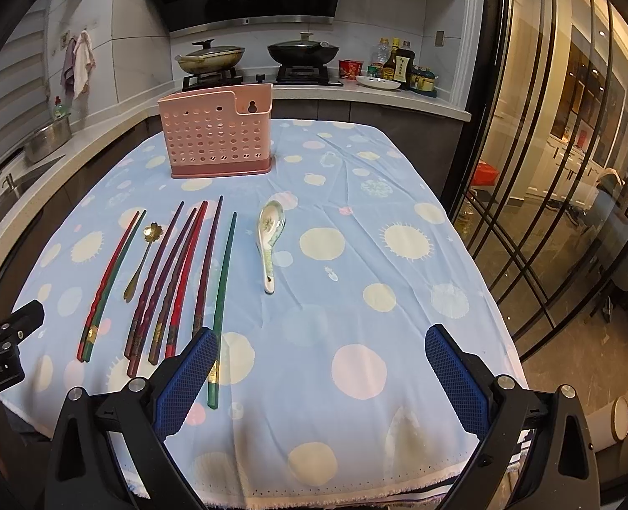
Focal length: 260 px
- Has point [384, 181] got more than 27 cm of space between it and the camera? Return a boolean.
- true
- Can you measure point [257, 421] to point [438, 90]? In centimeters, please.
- 141.0 cm
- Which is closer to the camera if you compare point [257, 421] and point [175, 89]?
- point [257, 421]
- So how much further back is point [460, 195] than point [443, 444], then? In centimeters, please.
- 90.1 cm
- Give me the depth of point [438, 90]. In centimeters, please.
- 98.1 cm
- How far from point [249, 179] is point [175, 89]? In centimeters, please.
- 122.5 cm
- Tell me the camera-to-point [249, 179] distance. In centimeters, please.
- 39.0 cm
